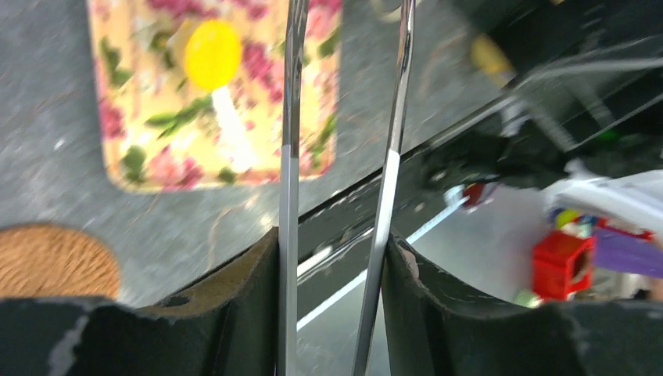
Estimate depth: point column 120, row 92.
10.5 in
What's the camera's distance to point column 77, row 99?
10.0 in
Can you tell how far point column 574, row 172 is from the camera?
15.7 in
